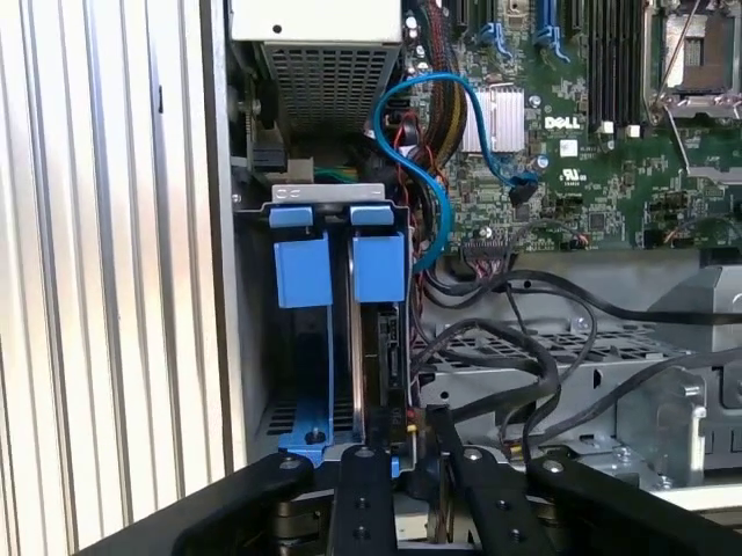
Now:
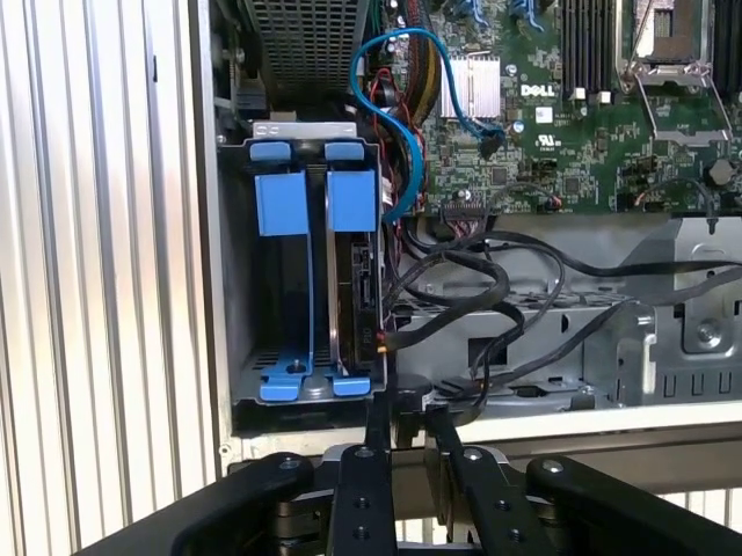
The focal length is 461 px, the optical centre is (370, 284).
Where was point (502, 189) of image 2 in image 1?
[525, 226]
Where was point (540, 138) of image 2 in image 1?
[565, 172]
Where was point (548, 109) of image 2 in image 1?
[573, 142]
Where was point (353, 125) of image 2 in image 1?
[381, 187]
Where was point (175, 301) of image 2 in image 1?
[182, 345]
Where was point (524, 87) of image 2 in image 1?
[548, 119]
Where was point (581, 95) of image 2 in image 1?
[609, 130]
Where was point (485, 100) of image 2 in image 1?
[507, 133]
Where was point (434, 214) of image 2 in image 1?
[453, 253]
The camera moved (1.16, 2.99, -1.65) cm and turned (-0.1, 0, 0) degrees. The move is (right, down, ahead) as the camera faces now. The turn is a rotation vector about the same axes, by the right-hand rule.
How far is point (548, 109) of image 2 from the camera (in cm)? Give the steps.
Match in image 1: (573, 142)
Lens distortion: small
With the camera's turn undone = (573, 142) rotated by (0.1, 0, 0) degrees = (573, 141)
Disparity in y = 141 - 109 = 32 px
Pixels from centre = 141 - 284 = -143 px
Depth = (focal length * move down - pixels from centre * move ahead) / disparity = (461 * 2.99 - (-143) * (-1.65)) / 32 = (1378.39 - 235.95) / 32 = 1142.44 / 32 = 35.7 cm
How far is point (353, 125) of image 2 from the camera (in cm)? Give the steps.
Match in image 1: (381, 187)
Lens distortion: small
With the camera's turn undone = (381, 187) rotated by (0.1, 0, 0) degrees = (381, 186)
Disparity in y = 186 - 125 = 61 px
Pixels from centre = 186 - 284 = -98 px
Depth = (focal length * move down - pixels from centre * move ahead) / disparity = (461 * 2.99 - (-98) * (-1.65)) / 61 = (1378.39 - 161.7) / 61 = 1216.69 / 61 = 19.9 cm
